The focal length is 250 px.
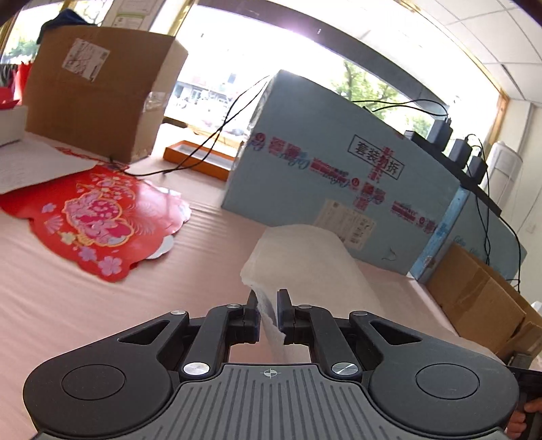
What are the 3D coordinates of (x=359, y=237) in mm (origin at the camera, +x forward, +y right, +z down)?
(512, 184, 8)

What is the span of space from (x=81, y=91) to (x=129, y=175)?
24.7 centimetres

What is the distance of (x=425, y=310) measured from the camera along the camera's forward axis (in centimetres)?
44.4

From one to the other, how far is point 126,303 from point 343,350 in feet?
0.636

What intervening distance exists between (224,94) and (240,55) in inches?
23.53

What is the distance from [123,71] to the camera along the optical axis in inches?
14.22

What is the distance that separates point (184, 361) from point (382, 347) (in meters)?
0.059

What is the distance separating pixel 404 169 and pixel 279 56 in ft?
10.313

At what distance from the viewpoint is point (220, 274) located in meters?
0.291

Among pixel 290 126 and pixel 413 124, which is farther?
pixel 413 124

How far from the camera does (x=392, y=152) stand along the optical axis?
0.438 meters

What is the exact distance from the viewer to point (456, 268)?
48.8 centimetres

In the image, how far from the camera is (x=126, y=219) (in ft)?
0.944

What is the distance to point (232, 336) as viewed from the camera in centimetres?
10.0

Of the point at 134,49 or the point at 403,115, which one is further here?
the point at 403,115

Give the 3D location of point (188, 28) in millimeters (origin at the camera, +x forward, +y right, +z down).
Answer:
(2382, -1101, -2707)

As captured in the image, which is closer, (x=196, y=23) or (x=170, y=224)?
(x=170, y=224)

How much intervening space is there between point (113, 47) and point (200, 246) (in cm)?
45.9

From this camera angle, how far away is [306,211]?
1.570ft

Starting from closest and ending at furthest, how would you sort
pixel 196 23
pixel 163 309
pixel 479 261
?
pixel 163 309
pixel 479 261
pixel 196 23

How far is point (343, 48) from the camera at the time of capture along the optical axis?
8.739 feet

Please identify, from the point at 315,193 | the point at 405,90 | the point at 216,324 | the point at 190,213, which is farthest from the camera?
the point at 405,90

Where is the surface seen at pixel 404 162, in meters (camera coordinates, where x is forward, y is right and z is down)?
(0.447, 0.267, -0.145)
